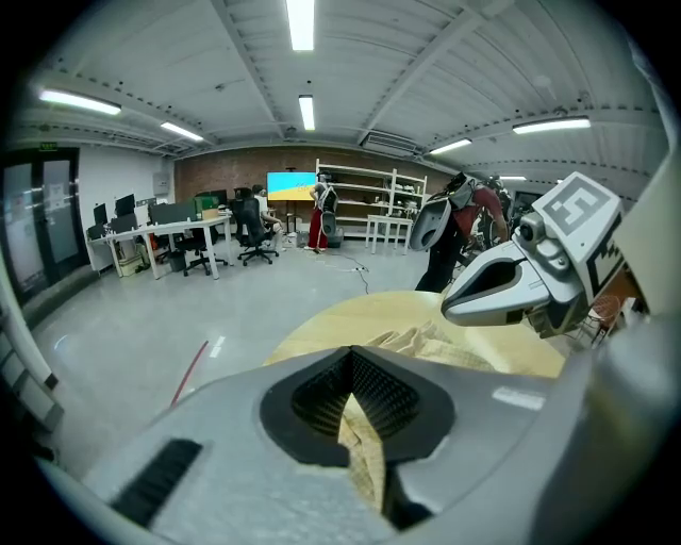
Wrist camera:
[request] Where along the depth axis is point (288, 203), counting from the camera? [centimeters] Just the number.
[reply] 404
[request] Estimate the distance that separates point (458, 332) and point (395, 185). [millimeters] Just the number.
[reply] 4443
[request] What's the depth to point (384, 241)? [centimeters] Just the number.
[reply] 431
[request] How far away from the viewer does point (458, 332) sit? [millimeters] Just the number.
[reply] 271
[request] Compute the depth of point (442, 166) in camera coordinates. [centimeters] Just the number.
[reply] 409
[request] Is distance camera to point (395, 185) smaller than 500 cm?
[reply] Yep
